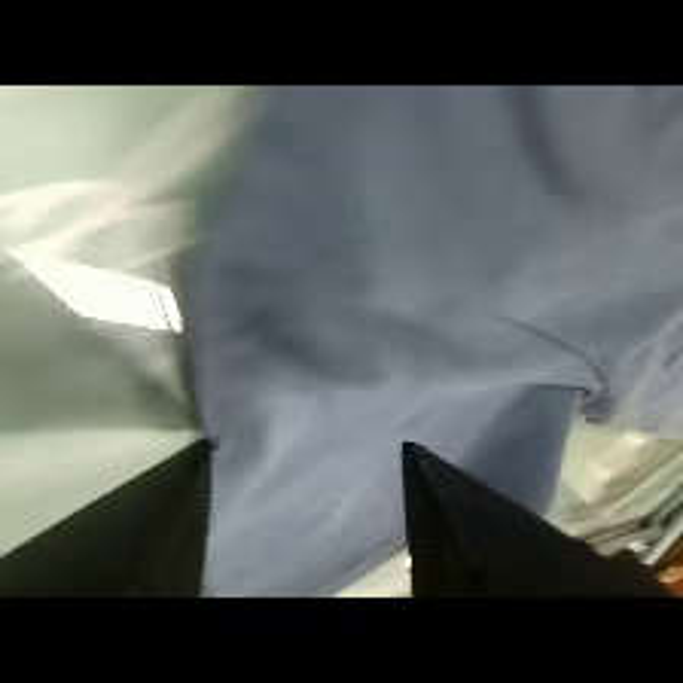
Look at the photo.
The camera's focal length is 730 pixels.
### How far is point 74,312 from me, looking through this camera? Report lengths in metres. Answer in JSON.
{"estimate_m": 0.134}

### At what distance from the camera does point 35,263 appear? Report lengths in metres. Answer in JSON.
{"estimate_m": 0.122}

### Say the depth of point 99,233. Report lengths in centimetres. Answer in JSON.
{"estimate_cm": 12.4}

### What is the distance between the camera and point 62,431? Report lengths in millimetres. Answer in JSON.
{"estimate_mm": 154}

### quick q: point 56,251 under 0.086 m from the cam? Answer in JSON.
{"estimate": false}

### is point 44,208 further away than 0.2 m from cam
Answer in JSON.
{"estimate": false}

